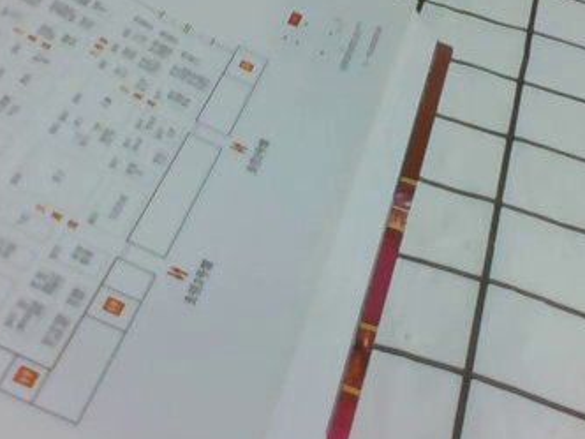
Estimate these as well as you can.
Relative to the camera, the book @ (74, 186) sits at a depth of 0.32 m.
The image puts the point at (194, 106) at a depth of 0.36 m.
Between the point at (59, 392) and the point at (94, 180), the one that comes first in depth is the point at (59, 392).
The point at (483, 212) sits 0.36 m from the camera.
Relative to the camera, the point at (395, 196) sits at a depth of 0.35 m.
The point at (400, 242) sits 0.34 m from the camera.
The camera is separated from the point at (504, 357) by 0.32 m.
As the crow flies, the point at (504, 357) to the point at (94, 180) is 0.13 m.
